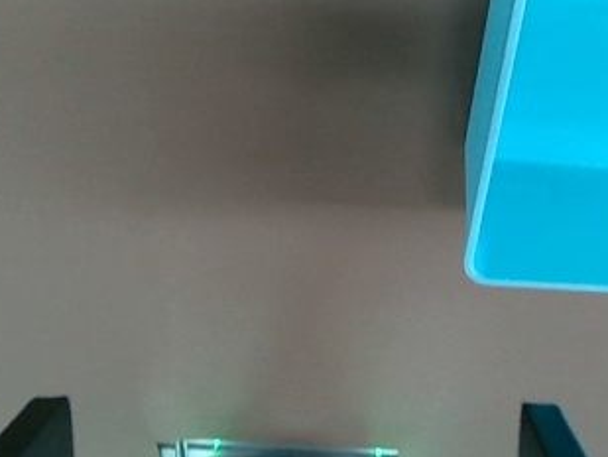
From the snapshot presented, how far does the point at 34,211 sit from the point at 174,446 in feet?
0.819

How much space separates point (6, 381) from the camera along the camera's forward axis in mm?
616

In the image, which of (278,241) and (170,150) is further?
(278,241)

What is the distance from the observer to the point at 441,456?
25.15 inches

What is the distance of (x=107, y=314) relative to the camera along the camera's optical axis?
0.562 m

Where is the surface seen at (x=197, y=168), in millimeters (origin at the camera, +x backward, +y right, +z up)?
(-475, -65, 38)

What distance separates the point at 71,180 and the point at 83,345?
0.500ft

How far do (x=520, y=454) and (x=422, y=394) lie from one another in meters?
0.451

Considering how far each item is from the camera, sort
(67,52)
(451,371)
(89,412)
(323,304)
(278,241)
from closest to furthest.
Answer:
(67,52) < (278,241) < (323,304) < (451,371) < (89,412)

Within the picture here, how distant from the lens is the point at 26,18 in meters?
0.419

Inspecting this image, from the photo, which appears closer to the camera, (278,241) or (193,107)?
(193,107)

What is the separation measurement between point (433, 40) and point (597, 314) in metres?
0.242

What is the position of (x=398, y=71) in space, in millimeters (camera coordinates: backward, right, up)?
(-421, 53, 88)

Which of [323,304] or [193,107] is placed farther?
[323,304]

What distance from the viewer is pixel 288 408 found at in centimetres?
61.4

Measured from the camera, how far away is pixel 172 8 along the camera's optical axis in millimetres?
408

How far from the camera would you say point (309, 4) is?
400 millimetres

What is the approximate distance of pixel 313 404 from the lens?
60.8 cm

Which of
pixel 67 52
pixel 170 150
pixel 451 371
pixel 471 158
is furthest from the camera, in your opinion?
pixel 451 371

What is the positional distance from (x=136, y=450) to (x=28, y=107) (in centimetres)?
32.8

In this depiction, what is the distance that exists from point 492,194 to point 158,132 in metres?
0.200

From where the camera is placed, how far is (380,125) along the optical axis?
1.457 feet

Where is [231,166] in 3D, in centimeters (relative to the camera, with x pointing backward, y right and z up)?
(-47.1, -4.4, 3.9)
